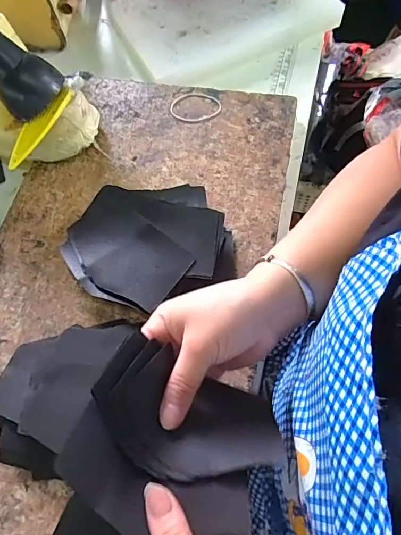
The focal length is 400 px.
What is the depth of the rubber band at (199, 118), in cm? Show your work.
Edges: (169, 108), (221, 108)
Physical size ~ 6.6 cm
Apparent size = 221 - 169 = 52 px
Distance = focal length * physical size / apparent size = 400 * 6.6 / 52 = 50.8 cm
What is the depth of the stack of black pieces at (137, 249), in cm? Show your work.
Edges: (60, 249), (234, 249)
Physical size ~ 17.6 cm
Apparent size = 234 - 60 = 174 px
Distance = focal length * physical size / apparent size = 400 * 17.6 / 174 = 40.5 cm
